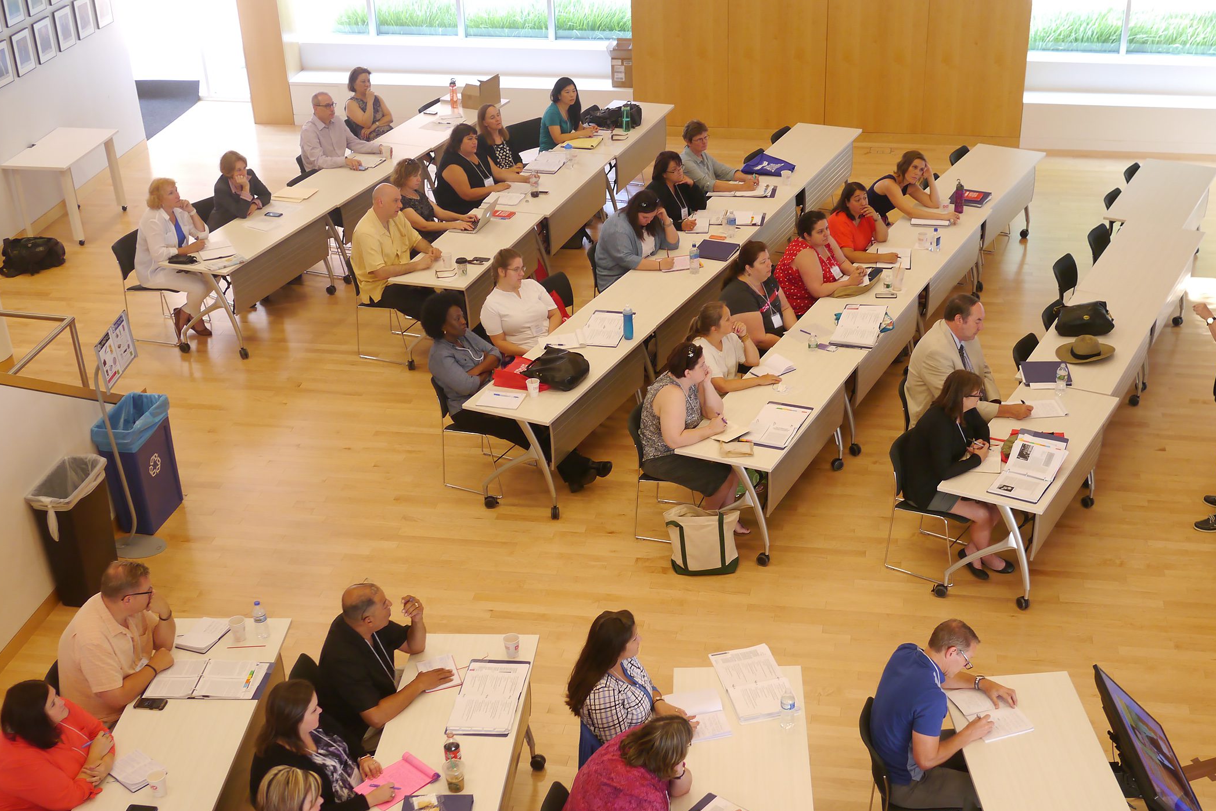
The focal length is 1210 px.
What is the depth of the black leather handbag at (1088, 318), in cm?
785.5
